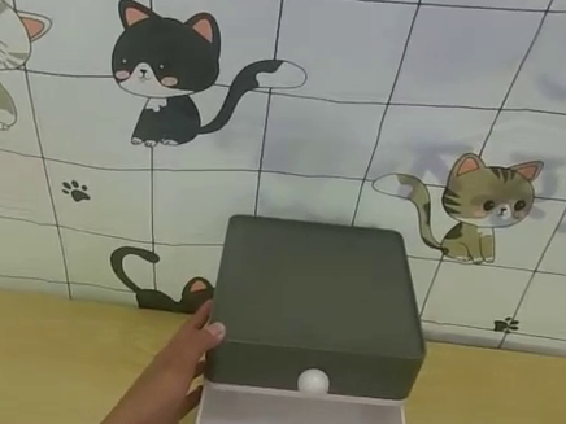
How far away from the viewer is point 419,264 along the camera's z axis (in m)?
0.79

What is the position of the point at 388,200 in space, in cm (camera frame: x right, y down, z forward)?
(12.3, -1.5, 72.5)

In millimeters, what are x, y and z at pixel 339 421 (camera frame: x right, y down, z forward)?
(56, 229, 622)

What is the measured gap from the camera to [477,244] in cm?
75.8

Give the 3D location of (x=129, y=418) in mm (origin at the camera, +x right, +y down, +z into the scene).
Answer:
(-122, 181, 496)

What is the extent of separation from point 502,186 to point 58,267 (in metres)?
0.56

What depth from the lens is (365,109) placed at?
0.62m

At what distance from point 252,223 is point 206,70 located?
191 mm

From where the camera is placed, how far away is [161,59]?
0.59m

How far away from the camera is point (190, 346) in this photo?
53.2cm

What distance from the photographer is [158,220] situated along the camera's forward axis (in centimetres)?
71.6

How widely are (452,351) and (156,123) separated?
0.55 meters

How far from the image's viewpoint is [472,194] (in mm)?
716

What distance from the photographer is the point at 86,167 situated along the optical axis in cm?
66.5

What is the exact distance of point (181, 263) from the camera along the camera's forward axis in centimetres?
76.9
